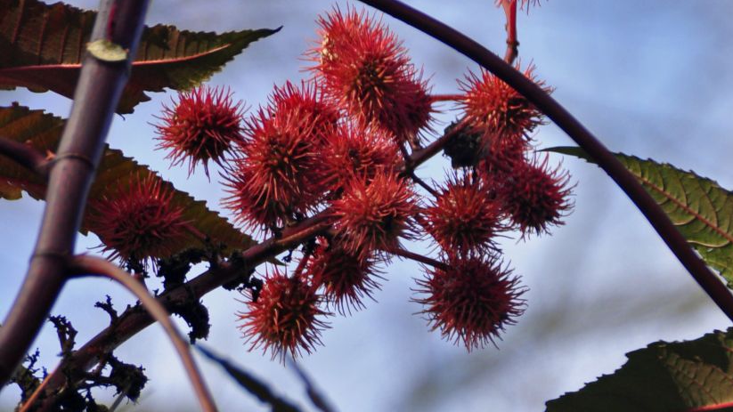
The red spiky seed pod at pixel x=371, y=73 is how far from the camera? I'd estimate 0.461 m.
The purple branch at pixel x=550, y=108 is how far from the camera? I'd estimate 0.383 m.
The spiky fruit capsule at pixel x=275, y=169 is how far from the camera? I'd estimate 0.447 m.
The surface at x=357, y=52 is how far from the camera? I'd estimate 0.465 m.
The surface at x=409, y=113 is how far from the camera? I'd estimate 0.466 m.
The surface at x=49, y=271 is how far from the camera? I'd estimate 0.333 m.
